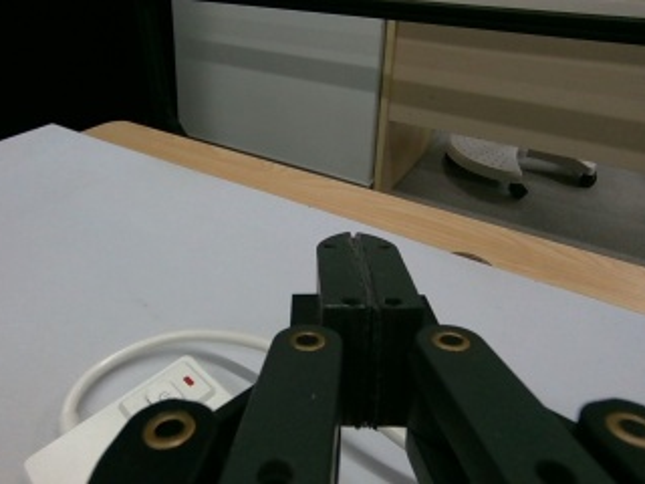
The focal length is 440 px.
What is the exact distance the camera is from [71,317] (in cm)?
28.9

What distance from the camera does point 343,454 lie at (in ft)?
0.713

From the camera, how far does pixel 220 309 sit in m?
0.298

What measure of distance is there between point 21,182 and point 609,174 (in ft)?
6.878

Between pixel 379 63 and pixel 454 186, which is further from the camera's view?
pixel 454 186

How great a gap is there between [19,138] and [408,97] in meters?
1.128

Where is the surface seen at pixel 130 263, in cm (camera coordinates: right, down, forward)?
(-14.9, 1.6, 33.7)

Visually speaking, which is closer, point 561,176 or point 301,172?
point 301,172

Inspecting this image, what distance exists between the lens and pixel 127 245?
1.170 ft

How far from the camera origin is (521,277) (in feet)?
1.090

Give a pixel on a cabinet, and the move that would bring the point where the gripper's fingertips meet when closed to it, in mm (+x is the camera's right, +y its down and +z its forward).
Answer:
[283,81], offset (-146, -570, 1423)

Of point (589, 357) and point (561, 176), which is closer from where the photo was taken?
point (589, 357)

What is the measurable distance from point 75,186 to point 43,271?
141 millimetres

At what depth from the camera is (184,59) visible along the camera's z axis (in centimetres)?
168.6

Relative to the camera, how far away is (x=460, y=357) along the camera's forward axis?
0.065 metres

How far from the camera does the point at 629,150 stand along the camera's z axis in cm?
118.3

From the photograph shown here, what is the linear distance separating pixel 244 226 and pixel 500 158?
62.46 inches

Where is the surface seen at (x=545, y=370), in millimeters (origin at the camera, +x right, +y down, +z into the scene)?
(133, 76, 262)
